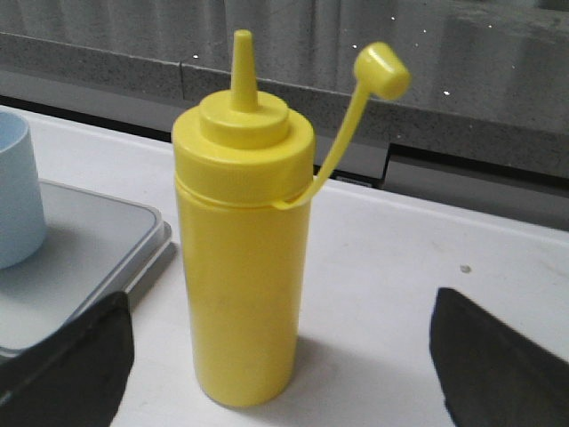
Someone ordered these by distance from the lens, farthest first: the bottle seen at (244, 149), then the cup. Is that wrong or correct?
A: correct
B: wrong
B
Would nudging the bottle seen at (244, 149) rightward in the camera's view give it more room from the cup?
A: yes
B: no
A
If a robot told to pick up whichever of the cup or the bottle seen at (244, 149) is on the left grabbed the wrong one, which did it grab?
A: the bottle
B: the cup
A
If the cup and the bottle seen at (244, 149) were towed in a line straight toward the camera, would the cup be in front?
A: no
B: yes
A
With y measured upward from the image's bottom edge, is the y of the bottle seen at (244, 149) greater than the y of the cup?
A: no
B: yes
B
